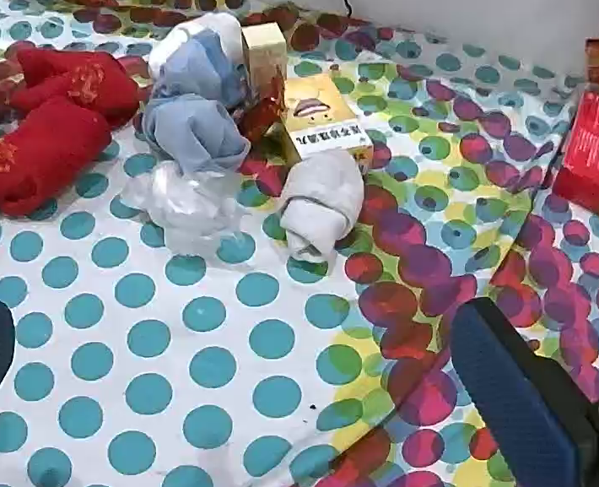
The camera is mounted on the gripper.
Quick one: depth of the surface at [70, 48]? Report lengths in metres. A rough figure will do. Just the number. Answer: 0.44
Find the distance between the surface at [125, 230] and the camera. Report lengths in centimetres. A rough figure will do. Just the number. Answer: 32
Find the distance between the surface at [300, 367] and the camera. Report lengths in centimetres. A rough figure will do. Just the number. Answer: 27
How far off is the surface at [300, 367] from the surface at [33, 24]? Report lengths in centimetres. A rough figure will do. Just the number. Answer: 43
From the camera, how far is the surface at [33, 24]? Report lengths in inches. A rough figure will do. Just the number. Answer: 18
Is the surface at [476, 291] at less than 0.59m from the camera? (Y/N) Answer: Y
